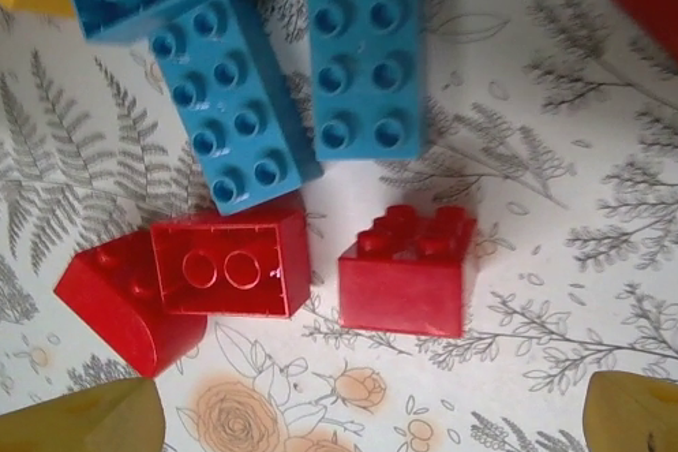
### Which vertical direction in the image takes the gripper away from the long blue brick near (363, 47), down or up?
down

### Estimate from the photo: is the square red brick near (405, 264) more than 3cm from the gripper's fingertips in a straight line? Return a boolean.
true

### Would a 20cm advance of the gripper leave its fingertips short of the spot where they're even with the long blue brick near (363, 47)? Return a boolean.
false

